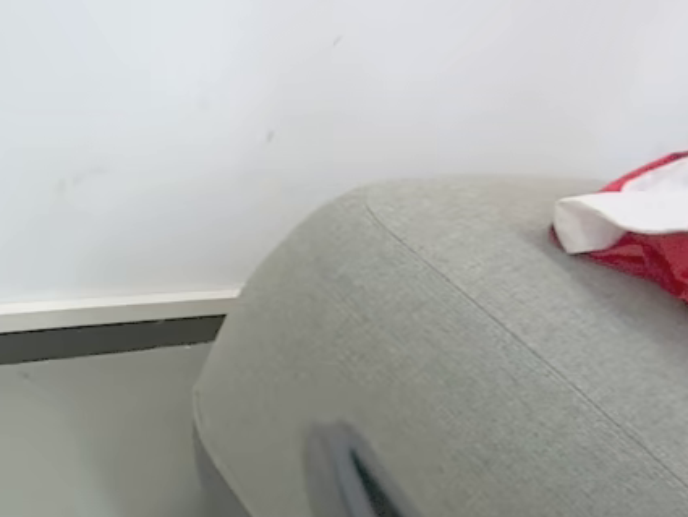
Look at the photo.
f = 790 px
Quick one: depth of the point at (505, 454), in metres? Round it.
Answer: 0.44 m
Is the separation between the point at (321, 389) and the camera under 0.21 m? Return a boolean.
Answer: false
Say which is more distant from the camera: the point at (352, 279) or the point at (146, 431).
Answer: the point at (146, 431)
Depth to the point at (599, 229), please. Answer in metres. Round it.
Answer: 0.52 m
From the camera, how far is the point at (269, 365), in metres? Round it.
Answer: 0.55 m
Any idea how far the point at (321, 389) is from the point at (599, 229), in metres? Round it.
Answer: 0.18 m
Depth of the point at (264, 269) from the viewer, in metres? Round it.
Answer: 0.58 m
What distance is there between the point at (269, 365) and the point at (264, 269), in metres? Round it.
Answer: 0.07 m
